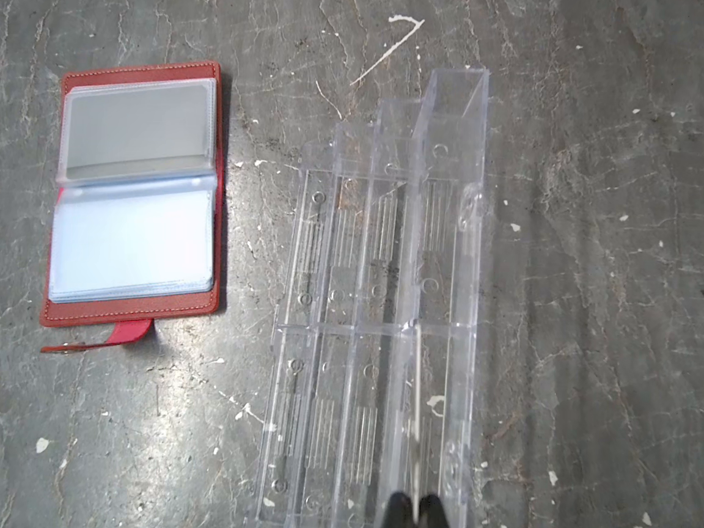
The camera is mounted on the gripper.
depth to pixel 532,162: 25.6 centimeters
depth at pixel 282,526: 23.0 centimeters
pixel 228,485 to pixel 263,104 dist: 22.3 centimeters
